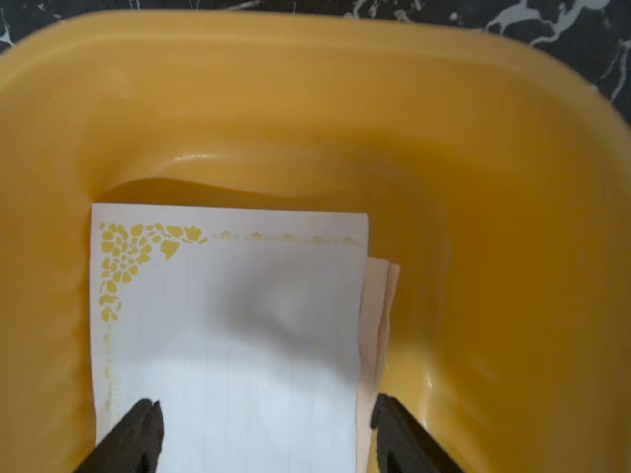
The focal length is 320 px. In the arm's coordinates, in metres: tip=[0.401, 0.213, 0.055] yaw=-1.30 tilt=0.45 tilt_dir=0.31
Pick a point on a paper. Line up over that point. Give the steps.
Paper: pixel (229, 338)
Where the gripper would land: (271, 386)
Error right in the image ~ -0.015 m
Error up in the image ~ 0.014 m
Image right, in the arm's axes = (cos(yaw), sin(yaw)) = (cos(-1.30), sin(-1.30)) = (0.267, -0.964)
Image up, in the arm's axes = (-sin(yaw), cos(yaw)) = (0.964, 0.267)
Move = error right * image right + error up * image up = -0.015 * (0.267, -0.964) + 0.014 * (0.964, 0.267) = (0.009, 0.018) m
Target = tip + move = (0.401, 0.213) + (0.009, 0.018) = (0.410, 0.231) m
Distance to move = sqrt(0.009**2 + 0.018**2) = 0.02012 m
Lined up before moving (within 0.02 m)? 0.02012 >= 0.02, so no
